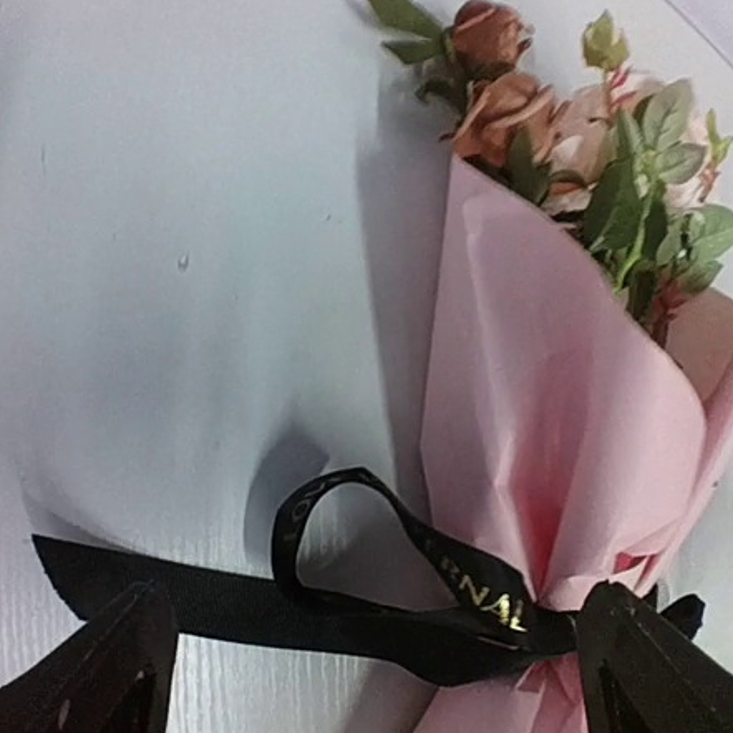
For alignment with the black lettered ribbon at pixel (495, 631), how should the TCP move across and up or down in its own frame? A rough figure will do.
right 4 cm, down 8 cm

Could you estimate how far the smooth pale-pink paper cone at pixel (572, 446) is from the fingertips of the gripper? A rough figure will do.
10 cm

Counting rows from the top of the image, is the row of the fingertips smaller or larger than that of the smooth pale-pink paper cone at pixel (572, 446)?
larger

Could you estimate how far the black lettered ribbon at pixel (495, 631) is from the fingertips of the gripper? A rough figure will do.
10 cm

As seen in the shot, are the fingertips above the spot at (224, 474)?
no

